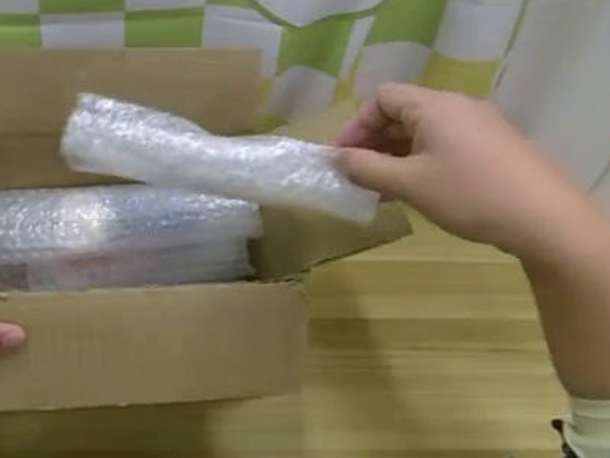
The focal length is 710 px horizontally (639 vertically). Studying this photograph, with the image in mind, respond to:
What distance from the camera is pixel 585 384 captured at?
363 millimetres

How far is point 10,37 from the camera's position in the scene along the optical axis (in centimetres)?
57.5

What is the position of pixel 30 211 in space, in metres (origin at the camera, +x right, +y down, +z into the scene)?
(-0.210, -0.013, 0.521)

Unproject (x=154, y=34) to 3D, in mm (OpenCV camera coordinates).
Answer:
(-134, -193, 614)

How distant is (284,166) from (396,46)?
0.34 m

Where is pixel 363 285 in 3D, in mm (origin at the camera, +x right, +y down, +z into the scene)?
(53, 59, 718)

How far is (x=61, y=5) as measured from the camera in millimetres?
572

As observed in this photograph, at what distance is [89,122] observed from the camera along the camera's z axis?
0.42m

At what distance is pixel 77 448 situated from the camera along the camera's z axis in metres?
0.53

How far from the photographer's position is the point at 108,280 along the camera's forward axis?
545 millimetres

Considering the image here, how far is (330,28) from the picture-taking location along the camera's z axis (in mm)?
646

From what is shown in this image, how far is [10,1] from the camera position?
0.55 metres

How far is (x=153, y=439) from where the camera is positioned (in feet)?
1.81
